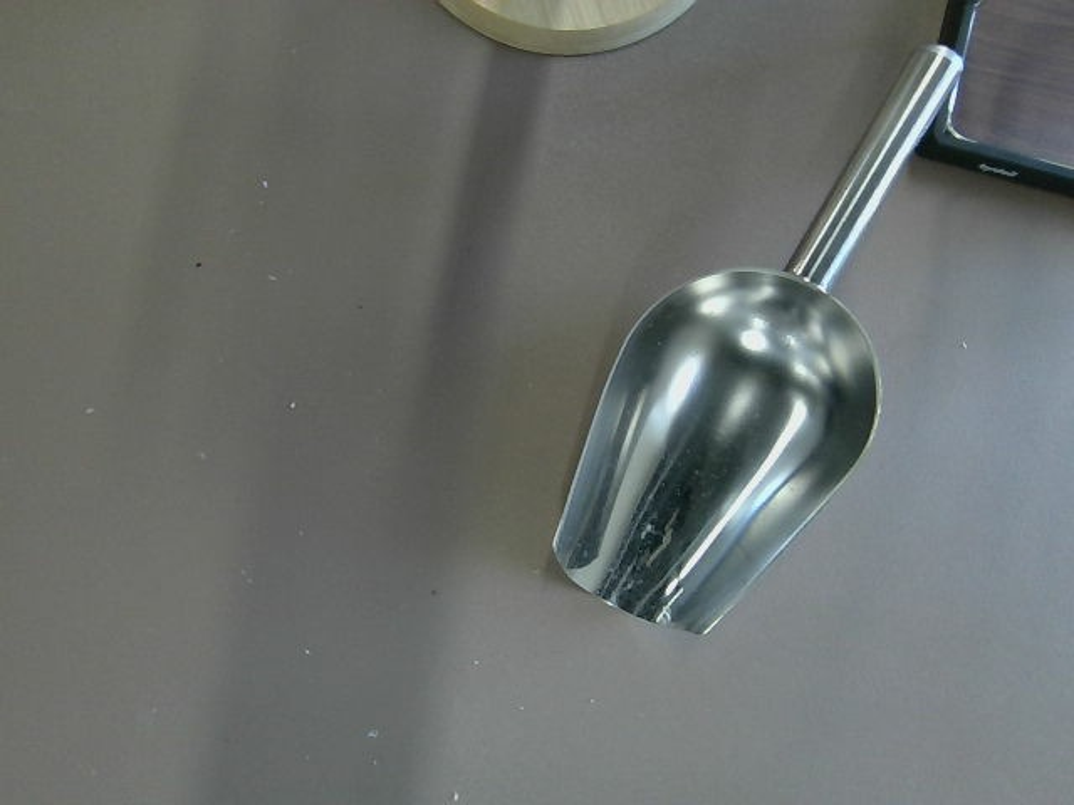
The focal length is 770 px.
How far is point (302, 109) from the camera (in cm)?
32.7
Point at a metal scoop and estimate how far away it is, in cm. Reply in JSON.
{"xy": [740, 403], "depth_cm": 30.3}
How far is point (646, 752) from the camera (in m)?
0.325
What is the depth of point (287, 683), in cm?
32.3
